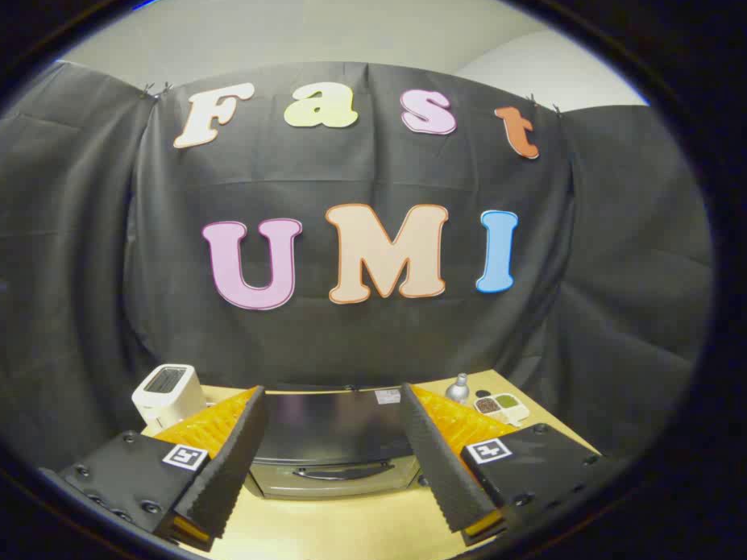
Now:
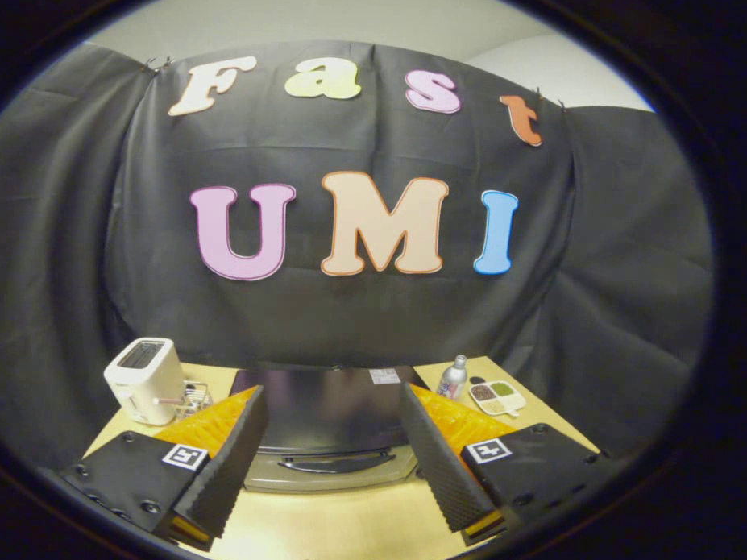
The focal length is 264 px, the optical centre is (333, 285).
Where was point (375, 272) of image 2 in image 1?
[380, 298]
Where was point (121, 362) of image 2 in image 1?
[146, 387]
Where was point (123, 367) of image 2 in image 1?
[149, 392]
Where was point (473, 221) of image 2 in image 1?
[473, 242]
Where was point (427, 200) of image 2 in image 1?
[427, 226]
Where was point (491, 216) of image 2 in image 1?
[491, 236]
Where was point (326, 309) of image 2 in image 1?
[337, 333]
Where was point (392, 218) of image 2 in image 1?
[394, 247]
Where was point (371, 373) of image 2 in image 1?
[376, 394]
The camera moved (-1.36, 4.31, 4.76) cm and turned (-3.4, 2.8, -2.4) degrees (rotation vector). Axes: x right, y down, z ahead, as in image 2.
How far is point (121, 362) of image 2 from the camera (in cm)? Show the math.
In image 1: (146, 387)
Lens distortion: too large to triangulate
Depth by eye: about 43.0 cm
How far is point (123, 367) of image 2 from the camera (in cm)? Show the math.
In image 1: (149, 392)
Lens distortion: too large to triangulate
Depth by eye: about 41.2 cm
